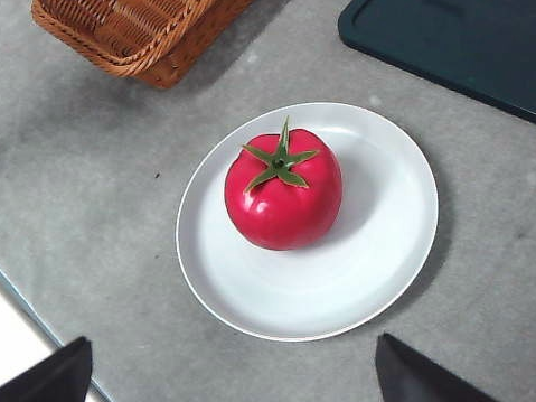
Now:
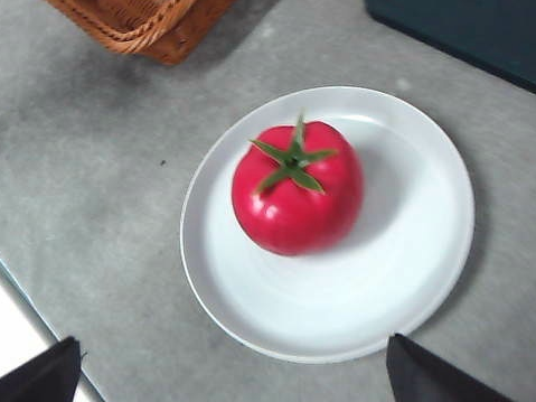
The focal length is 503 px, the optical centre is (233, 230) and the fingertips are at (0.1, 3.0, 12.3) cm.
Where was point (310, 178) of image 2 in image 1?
[295, 176]
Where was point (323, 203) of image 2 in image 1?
[308, 197]
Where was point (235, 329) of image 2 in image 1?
[229, 318]
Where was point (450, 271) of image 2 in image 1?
[421, 258]
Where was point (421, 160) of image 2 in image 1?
[392, 164]
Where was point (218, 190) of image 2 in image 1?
[210, 197]
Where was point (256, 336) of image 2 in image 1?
[249, 323]
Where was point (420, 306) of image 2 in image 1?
[395, 289]
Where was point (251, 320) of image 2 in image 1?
[243, 309]
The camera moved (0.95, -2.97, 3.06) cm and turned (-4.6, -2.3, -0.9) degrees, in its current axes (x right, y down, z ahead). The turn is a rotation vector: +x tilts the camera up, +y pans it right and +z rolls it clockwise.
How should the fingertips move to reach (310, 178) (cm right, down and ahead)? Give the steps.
Match in image 1: (295, 176)
Lens distortion: small
Corrected for the turn = (295, 176) rotated by (4.6, 2.3, 0.9) degrees = (318, 135)
Disparity in y = 135 - 178 = -43 px
Pixels from centre = 135 - 230 = -95 px
Depth = (focal length · move down - pixels from centre · move ahead) / disparity = (503 · (-2.97) - (-95) · 3.06) / (-43) = (-1493.91 - (-290.7)) / (-43) = -1203.21 / (-43) = 28.0 cm
Right of the camera = (x - centre x) · depth / focal length = (310 - 233) · 28.0 / 503 = 4.3 cm
Down from the camera = (y - centre y) · depth / focal length = (178 - 230) · 28.0 / 503 = -2.9 cm
Offset = (right, down, depth) - fingertips = (4.3, -2.9, 28.0) - (0.1, 3.0, 12.3) = (4.2, -5.9, 15.7) cm
Between the fingers? no
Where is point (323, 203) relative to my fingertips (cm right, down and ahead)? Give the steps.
Match in image 1: (308, 197)
Lens distortion: small
Corrected for the turn = (308, 197) rotated by (4.6, 2.3, 0.9) degrees = (330, 157)
Disparity in y = 157 - 203 = -46 px
Pixels from centre = 157 - 230 = -73 px
Depth = (focal length · move down - pixels from centre · move ahead) / disparity = (503 · (-2.97) - (-73) · 3.06) / (-46) = (-1493.91 - (-223.38)) / (-46) = -1270.53 / (-46) = 27.6 cm
Right of the camera = (x - centre x) · depth / focal length = (323 - 233) · 27.6 / 503 = 4.9 cm
Down from the camera = (y - centre y) · depth / focal length = (203 - 230) · 27.6 / 503 = -1.5 cm
Offset = (right, down, depth) - fingertips = (4.9, -1.5, 27.6) - (0.1, 3.0, 12.3) = (4.8, -4.5, 15.3) cm
Between the fingers? no
